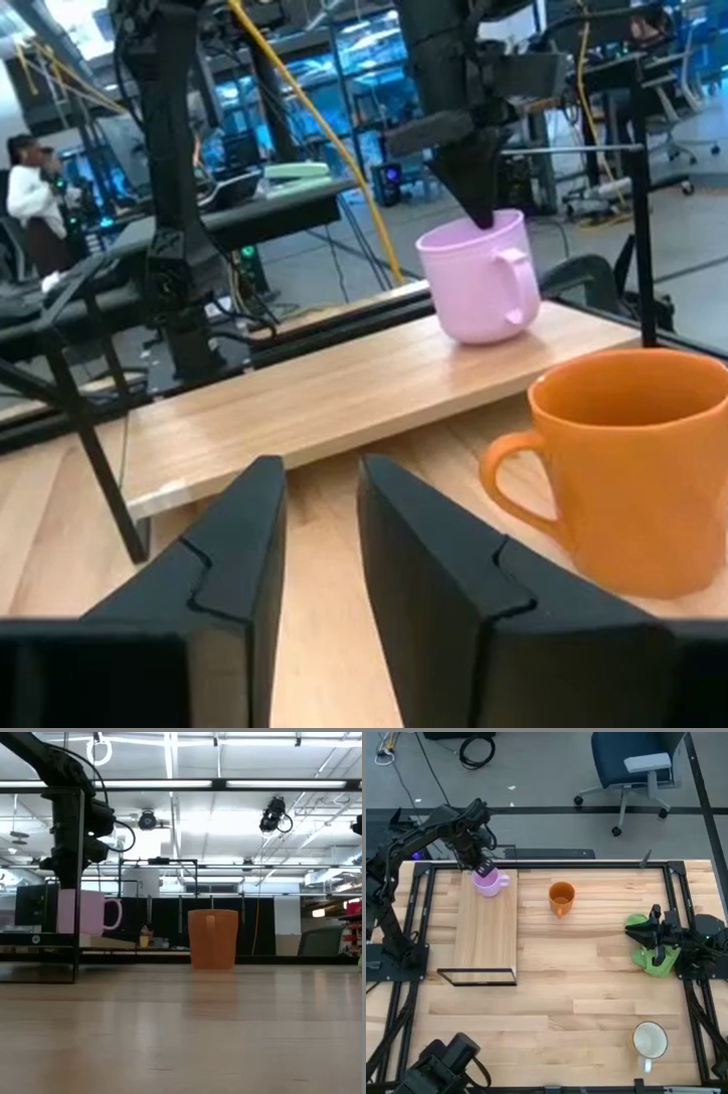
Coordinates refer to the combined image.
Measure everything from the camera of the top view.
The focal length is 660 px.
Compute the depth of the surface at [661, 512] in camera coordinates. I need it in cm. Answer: The camera is 31.0 centimeters from the surface at [661, 512].
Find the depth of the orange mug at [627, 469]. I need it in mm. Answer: Maybe 304 millimeters.
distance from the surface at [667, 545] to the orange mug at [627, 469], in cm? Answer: It comes to 4.4 centimeters.
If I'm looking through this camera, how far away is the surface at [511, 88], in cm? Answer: It's roughly 52.4 centimeters from the lens.
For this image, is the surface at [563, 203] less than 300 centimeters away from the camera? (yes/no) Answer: No.
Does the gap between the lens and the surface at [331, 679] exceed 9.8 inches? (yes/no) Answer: Yes.
